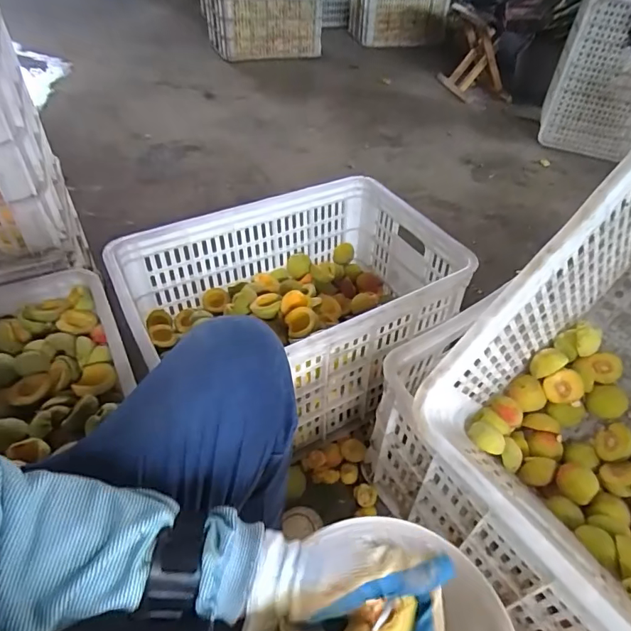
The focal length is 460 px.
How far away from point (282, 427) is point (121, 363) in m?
0.262

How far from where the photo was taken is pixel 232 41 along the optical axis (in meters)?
2.133

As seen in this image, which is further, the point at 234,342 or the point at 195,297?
the point at 195,297

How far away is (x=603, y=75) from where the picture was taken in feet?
5.286

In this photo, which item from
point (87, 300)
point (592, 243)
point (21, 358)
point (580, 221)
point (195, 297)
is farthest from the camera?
point (195, 297)

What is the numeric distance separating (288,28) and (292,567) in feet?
7.885

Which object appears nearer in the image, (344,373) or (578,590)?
(578,590)

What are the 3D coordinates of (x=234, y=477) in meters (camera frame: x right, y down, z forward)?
(-0.072, 0.145, 0.419)

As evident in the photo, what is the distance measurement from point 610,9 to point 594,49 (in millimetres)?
121

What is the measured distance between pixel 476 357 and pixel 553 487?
9.84 inches

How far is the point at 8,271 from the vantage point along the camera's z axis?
2.300 ft

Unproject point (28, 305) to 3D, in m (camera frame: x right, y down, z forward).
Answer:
(-0.399, -0.014, 0.676)

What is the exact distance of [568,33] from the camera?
187.1cm

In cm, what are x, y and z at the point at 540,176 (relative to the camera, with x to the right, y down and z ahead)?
(81.3, -50.1, 161.6)

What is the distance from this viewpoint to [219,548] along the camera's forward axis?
31.9 centimetres

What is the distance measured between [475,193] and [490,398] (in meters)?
1.168

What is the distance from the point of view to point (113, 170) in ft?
4.554

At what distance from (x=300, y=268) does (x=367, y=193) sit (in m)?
0.206

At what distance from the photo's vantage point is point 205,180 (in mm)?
1531

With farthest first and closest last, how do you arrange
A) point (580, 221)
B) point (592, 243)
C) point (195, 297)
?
point (195, 297) > point (592, 243) > point (580, 221)

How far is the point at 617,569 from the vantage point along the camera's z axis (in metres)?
0.489

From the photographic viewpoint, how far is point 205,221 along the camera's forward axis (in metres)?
0.821

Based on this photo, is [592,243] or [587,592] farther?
[592,243]
